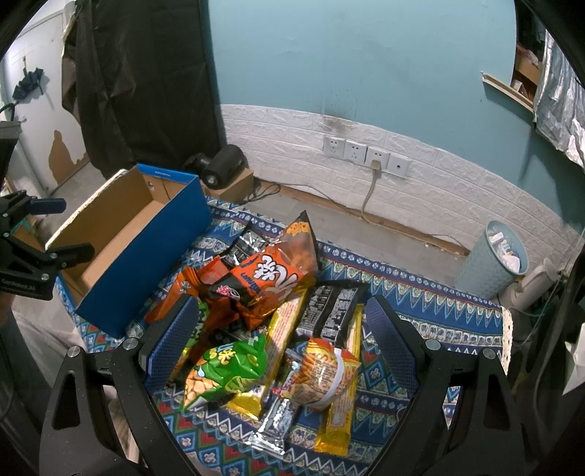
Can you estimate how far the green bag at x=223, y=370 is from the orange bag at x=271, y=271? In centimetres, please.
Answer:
13.0 cm
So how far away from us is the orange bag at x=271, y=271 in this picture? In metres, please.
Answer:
0.268 m
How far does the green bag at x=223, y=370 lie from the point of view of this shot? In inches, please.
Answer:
8.2 in
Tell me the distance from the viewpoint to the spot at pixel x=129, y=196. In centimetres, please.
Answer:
44.9 cm
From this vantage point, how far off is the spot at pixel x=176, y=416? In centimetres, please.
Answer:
20.6 cm
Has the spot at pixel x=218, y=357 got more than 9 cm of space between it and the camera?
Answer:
Yes
